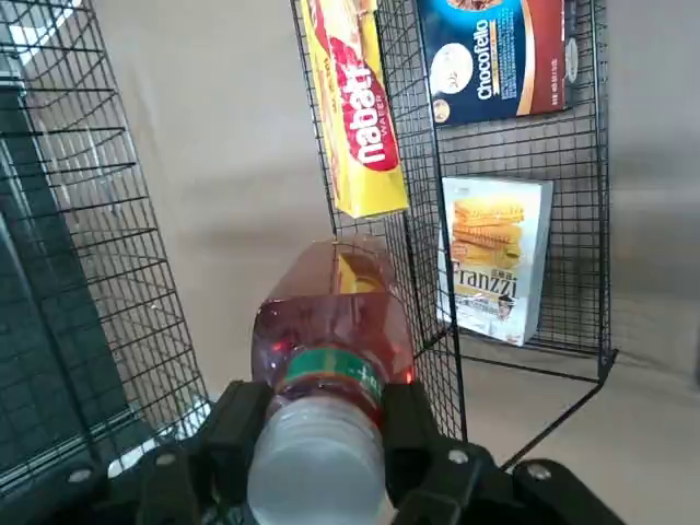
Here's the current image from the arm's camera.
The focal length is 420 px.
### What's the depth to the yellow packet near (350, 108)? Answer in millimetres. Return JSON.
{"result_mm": 254}

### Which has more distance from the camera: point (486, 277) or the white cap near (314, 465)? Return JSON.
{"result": "point (486, 277)"}

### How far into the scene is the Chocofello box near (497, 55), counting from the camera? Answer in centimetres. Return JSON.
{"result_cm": 33.9}

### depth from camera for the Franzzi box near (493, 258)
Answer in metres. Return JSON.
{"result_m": 0.407}

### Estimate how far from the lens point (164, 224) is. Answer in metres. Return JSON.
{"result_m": 0.947}

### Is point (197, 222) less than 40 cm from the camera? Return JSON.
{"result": false}

